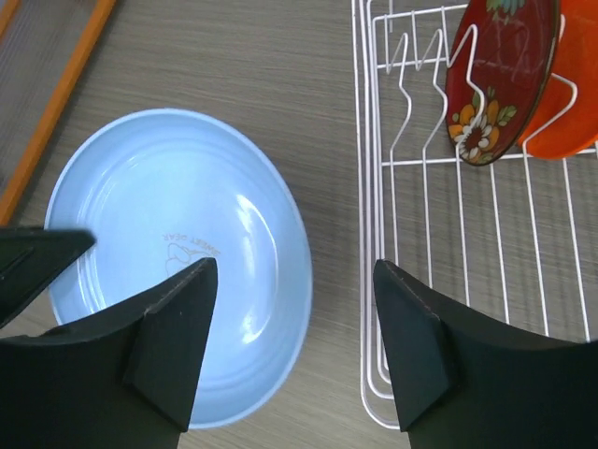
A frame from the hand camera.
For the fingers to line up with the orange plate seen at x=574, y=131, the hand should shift 21.1 cm to the right.
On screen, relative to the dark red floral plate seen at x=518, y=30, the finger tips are lower.
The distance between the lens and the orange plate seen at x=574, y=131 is 27.6 cm.
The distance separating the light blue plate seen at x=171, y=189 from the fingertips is 13.2 cm.
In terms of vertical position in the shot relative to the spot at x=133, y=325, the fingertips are further up.
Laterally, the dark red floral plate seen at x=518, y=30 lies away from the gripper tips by 15.8 cm to the right.
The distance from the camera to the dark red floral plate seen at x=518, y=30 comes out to 25.9 cm.
